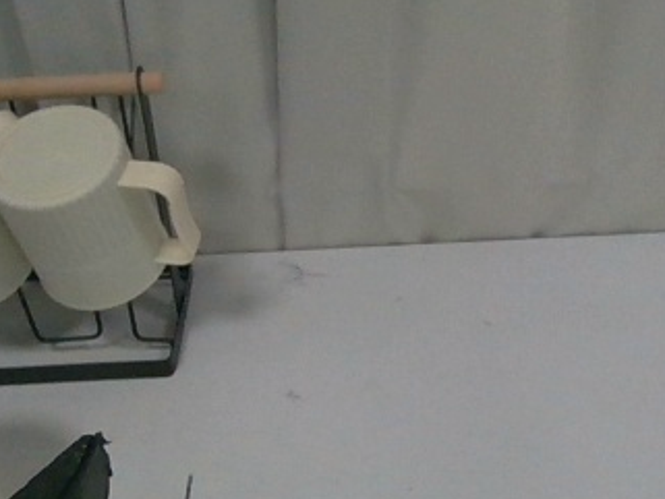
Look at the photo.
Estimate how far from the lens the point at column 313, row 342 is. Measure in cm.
Estimated at 54.9 centimeters.
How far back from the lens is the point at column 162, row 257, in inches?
Approximately 19.3 inches.
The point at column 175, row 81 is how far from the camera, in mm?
Somewhere near 553 millimeters.
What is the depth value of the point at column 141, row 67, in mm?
That's 490 millimeters.
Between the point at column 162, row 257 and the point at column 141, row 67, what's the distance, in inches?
4.5 inches or so.
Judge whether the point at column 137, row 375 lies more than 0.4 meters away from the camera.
yes
